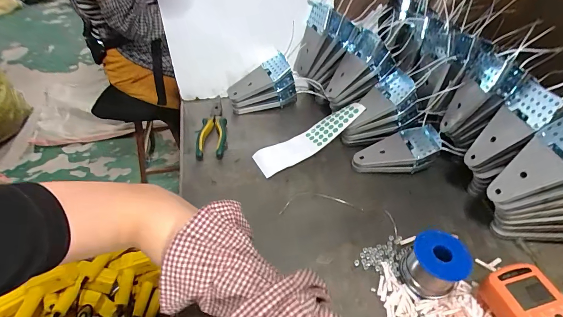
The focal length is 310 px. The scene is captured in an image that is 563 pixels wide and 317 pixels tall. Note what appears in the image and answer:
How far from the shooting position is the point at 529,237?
0.45 metres

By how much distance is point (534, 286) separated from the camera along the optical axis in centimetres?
34.0

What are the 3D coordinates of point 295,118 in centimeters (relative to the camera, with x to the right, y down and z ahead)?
(3.0, -8.3, 63.9)

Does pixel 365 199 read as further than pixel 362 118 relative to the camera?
No

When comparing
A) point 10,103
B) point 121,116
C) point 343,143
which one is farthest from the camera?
point 10,103

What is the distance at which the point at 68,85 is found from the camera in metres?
2.04

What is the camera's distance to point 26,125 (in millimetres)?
1717

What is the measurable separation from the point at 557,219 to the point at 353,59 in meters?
0.39

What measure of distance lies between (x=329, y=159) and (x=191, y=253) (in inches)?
13.86

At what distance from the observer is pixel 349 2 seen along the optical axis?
1.868ft

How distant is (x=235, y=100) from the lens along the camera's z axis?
0.63 metres

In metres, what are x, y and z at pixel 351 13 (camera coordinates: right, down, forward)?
(0.137, -0.282, 0.596)

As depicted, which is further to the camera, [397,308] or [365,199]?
[365,199]

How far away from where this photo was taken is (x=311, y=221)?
46.2 cm

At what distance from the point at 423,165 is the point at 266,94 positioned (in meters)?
0.33

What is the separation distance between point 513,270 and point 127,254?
0.91 m

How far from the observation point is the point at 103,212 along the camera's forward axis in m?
0.27

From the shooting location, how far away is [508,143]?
1.397 feet

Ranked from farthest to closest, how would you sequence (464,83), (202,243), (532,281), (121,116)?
(121,116), (464,83), (532,281), (202,243)

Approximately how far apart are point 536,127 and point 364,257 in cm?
28.1

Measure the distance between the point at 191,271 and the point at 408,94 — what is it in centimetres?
43.9

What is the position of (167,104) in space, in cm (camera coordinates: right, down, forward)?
(-42.0, -19.8, 112.6)

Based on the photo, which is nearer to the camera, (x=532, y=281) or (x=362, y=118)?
(x=532, y=281)
